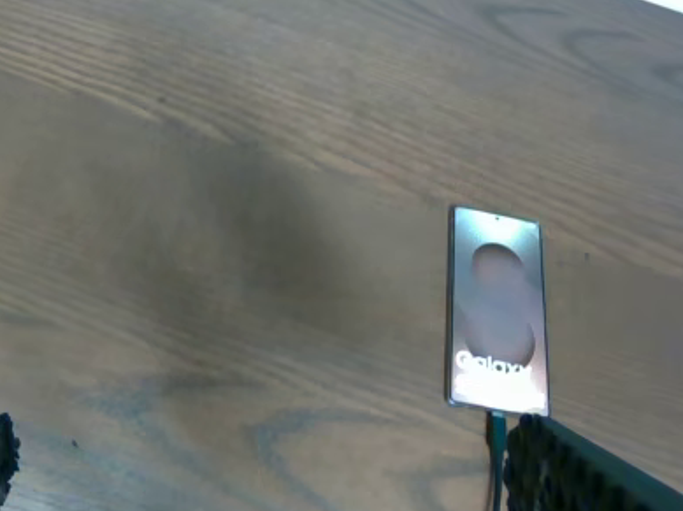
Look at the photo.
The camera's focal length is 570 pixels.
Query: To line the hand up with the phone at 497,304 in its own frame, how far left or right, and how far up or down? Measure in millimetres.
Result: right 182; down 163
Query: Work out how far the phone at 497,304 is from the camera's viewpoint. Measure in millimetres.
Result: 441
